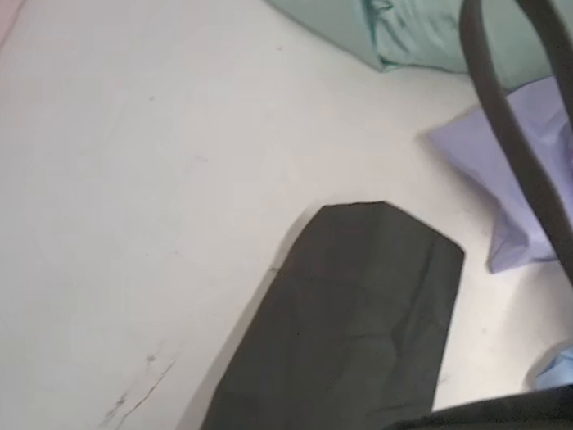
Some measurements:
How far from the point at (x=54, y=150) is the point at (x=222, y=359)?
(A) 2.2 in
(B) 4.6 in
(B) 4.6 in

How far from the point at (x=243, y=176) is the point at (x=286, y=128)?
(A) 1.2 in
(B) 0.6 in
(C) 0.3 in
(A) 1.2 in

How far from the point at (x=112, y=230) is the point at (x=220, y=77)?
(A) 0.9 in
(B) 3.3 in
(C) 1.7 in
(B) 3.3 in

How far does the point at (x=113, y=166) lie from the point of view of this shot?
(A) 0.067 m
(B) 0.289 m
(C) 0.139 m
(B) 0.289 m

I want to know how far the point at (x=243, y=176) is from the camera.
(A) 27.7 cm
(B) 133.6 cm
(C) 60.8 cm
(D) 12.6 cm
(A) 27.7 cm

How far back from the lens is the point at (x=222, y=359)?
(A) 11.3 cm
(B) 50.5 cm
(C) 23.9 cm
(C) 23.9 cm

